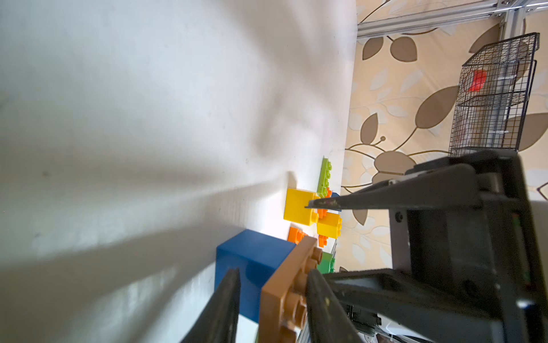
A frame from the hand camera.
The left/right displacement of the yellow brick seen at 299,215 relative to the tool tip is three centimetres to the right.
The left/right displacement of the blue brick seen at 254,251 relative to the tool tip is one centimetre to the left.
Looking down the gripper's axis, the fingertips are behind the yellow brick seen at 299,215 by nine centimetres.
